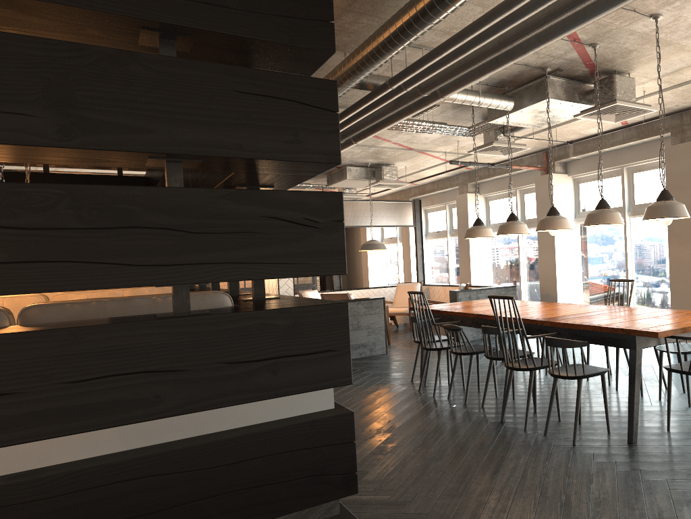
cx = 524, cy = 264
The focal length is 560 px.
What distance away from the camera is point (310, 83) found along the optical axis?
74.8 inches

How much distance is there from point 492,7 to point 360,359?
534 centimetres

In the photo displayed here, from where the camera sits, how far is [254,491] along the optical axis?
1.78 m

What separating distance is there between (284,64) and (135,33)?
45 cm

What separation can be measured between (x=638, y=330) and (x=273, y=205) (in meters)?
2.62

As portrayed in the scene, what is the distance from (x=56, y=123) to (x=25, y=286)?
1.44 ft

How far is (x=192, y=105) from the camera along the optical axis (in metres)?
1.69

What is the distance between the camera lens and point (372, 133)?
19.6 feet

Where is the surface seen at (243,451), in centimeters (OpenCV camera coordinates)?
(-88, 58, 176)

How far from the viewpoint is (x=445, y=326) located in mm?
5288

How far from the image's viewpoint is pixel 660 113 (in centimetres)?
738

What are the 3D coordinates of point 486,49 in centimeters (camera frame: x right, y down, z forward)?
(-26, -146, 382)

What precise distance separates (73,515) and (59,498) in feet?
0.20

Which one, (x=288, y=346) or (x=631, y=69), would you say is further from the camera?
(x=631, y=69)

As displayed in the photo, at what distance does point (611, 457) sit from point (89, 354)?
2910 millimetres

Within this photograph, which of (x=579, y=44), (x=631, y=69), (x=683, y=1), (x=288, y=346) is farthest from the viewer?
(x=631, y=69)

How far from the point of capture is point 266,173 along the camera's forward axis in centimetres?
207

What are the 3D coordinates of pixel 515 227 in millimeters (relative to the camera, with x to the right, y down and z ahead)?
(-87, -386, 5752)

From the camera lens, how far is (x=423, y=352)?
6428 mm

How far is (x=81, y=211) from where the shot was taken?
153cm

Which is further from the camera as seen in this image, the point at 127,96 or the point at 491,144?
the point at 491,144

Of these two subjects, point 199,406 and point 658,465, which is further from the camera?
point 658,465

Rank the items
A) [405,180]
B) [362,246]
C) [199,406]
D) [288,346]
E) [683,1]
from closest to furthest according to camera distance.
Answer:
1. [199,406]
2. [288,346]
3. [683,1]
4. [362,246]
5. [405,180]
